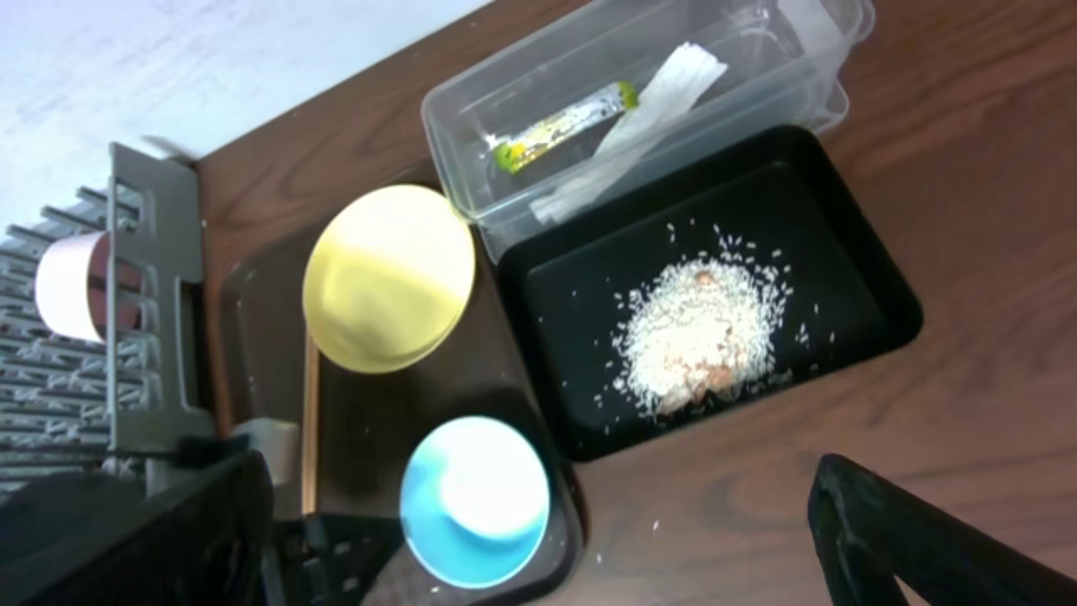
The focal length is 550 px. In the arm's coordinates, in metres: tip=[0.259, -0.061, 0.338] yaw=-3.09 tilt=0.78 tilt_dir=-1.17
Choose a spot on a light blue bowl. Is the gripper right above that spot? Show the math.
Light blue bowl: pixel (477, 482)
Spot straight below the gripper: (682, 475)
Offset right in the image ≈ -0.164 m
Offset up in the image ≈ -0.008 m
Image right, in the arm's axes = (cos(yaw), sin(yaw)) = (cos(-3.09), sin(-3.09)) = (-0.999, -0.052)
Image up, in the arm's axes = (-sin(yaw), cos(yaw)) = (0.052, -0.999)
Move = offset right × image right + offset up × image up = -0.164 × (-0.999, -0.052) + (-0.008) × (0.052, -0.999) = (0.163, 0.017) m
Target = tip + move = (0.259, -0.061) + (0.163, 0.017) = (0.422, -0.044) m
Length of the move = √(0.163² + 0.017²) = 0.164 m
Lined up (within 0.02 m)? 0.164 ≥ 0.02, so no
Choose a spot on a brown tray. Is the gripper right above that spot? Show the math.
Brown tray: pixel (382, 409)
Spot straight below the gripper: (682, 475)
Offset right in the image ≈ -0.264 m
Offset up in the image ≈ 0.053 m
Image right, in the arm's axes = (cos(yaw), sin(yaw)) = (cos(-3.09), sin(-3.09)) = (-0.999, -0.052)
Image up, in the arm's axes = (-sin(yaw), cos(yaw)) = (0.052, -0.999)
Move = offset right × image right + offset up × image up = -0.264 × (-0.999, -0.052) + 0.053 × (0.052, -0.999) = (0.266, -0.039) m
Target = tip + move = (0.259, -0.061) + (0.266, -0.039) = (0.525, -0.100) m
Length of the move = √(0.266² + (-0.039)²) = 0.269 m
Lined up (within 0.02 m)? 0.269 ≥ 0.02, so no
